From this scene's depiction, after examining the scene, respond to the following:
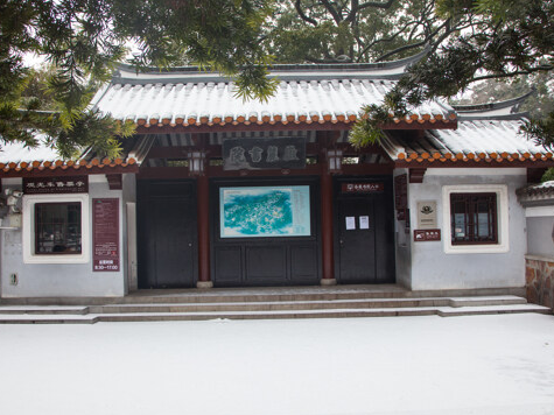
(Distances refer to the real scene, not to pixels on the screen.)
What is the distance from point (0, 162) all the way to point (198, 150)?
9.58ft

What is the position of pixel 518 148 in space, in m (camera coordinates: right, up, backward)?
(3.74, 0.91, -7.92)

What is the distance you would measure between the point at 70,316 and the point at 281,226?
368 cm

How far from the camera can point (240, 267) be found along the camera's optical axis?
873cm

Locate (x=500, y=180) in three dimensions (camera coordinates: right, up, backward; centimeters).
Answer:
(355, 43, -808)

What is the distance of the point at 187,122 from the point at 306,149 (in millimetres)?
2075

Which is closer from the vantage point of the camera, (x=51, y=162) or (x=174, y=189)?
(x=51, y=162)

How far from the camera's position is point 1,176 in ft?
23.7

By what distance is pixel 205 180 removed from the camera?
8.42m

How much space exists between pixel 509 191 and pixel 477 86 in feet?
104

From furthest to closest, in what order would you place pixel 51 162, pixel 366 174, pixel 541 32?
1. pixel 366 174
2. pixel 51 162
3. pixel 541 32

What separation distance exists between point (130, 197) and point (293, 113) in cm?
304

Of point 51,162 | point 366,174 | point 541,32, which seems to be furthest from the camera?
point 366,174

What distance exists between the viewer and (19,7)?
2.72m

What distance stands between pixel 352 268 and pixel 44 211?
5229 millimetres

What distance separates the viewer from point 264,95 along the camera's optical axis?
120 inches

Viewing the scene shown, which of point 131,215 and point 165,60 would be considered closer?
point 165,60

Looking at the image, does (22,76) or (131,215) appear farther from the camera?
(131,215)

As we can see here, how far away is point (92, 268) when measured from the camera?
760 centimetres

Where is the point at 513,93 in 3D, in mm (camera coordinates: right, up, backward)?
(13497, 6488, -29177)

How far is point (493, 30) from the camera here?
9.57 ft

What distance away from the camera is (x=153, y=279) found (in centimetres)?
872

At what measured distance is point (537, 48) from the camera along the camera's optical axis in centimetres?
288
